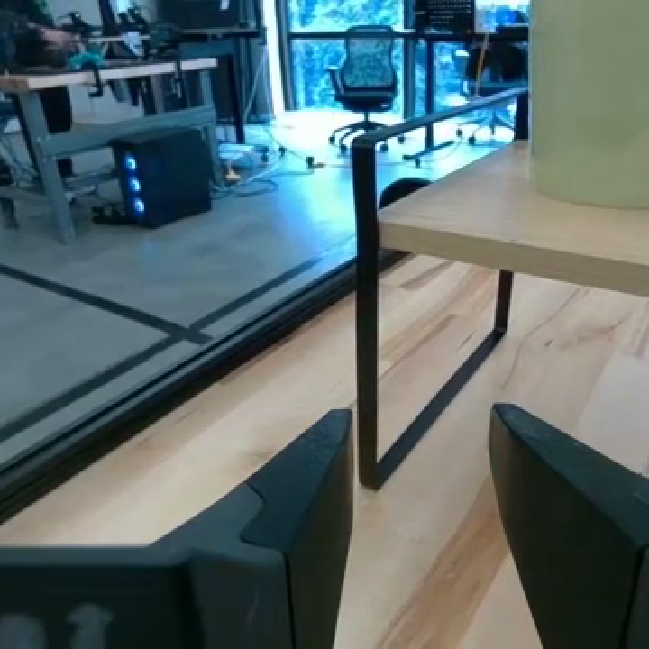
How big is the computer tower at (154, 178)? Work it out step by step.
Real size ~ 51.1 cm
Edge pixels: (121, 186), (211, 166)
Size in pixels = sqrt((211 - 121)**2 + (186 - 166)**2) = 92 px
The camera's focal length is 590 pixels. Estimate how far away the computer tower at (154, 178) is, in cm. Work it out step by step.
Distance from the camera = focal length * real size / size in pixels = 590 * 51.1 / 92 = 327.7 cm
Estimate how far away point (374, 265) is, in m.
0.254
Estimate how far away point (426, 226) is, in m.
0.241
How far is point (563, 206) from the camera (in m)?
0.261
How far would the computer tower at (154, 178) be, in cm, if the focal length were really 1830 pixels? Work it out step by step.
Distance from the camera = focal length * real size / size in pixels = 1830 * 51.1 / 92 = 1016.4 cm
